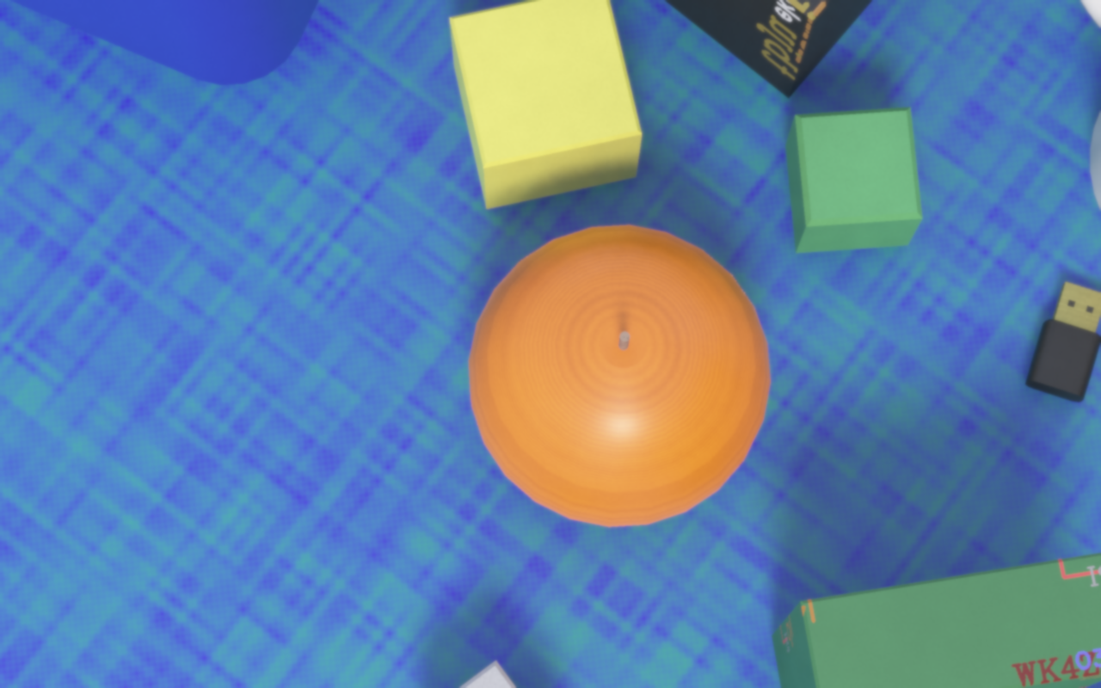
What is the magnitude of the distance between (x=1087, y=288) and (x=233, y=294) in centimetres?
23.7

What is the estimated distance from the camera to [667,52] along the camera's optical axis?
0.742 metres

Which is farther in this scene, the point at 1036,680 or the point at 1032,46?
the point at 1032,46

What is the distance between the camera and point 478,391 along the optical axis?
669 millimetres

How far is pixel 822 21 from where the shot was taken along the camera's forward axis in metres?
0.691

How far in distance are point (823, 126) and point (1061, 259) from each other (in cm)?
8.1

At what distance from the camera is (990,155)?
2.415ft

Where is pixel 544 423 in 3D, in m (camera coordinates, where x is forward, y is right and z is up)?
(0.653, -0.001, -0.020)

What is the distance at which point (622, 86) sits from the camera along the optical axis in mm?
695

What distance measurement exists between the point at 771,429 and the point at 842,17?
115 mm

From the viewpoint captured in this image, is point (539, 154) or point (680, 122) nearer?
point (539, 154)

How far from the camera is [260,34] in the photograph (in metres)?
0.709

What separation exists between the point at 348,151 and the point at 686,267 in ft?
0.399

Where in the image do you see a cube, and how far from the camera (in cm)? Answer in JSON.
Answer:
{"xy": [853, 180], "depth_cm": 70.1}

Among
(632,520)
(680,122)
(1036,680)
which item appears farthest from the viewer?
(680,122)

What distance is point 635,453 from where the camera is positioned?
651 mm

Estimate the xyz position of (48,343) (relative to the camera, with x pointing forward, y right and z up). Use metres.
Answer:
(0.723, -0.139, 0.000)

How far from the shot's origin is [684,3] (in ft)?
2.411
